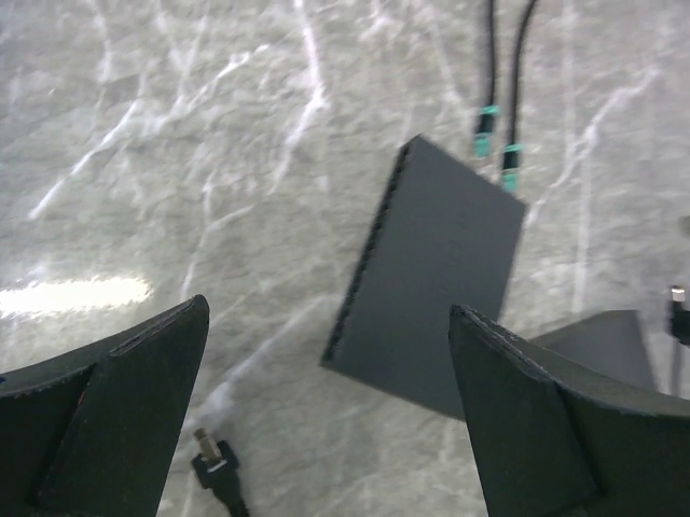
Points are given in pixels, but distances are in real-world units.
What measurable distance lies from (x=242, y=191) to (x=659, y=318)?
1.256ft

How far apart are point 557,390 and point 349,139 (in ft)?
0.766

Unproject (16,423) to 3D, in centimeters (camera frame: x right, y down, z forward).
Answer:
(-5.0, 2.5, 6.4)

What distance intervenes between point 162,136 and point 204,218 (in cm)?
5.1

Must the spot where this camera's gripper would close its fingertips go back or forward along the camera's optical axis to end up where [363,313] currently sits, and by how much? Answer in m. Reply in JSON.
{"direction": "forward", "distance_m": 0.089}

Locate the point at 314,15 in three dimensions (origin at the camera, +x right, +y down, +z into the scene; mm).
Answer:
(-20, -167, 285)

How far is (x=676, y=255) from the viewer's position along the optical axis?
1.327 ft

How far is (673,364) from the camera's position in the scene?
1.239ft

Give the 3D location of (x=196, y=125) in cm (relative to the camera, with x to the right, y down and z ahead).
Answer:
(-8.5, -7.8, 24.3)

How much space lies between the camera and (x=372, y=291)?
24.2 centimetres

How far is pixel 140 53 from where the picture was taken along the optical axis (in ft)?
0.775

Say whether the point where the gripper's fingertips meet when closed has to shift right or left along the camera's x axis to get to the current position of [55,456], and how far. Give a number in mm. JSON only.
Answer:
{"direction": "left", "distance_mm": 44}

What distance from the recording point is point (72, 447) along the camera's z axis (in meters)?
0.077

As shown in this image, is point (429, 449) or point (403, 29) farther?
point (403, 29)

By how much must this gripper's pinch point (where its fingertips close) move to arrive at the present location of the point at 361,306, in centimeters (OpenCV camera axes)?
(1.6, 0.8, 8.9)

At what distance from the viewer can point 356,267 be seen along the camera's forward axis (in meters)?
0.267

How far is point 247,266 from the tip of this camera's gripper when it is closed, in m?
0.106

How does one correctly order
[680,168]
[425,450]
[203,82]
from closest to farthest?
[203,82] < [425,450] < [680,168]

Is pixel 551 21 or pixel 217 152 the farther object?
pixel 551 21

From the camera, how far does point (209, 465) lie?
20.1cm

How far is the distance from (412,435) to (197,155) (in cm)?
21.5

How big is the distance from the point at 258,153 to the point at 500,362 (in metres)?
0.199

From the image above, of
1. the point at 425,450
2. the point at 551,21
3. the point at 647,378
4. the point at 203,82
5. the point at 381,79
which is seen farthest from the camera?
the point at 551,21

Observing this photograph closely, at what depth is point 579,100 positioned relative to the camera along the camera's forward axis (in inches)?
15.04

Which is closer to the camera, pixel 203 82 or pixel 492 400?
pixel 492 400

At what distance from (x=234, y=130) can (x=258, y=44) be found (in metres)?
0.062

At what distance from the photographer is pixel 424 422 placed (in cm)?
27.1
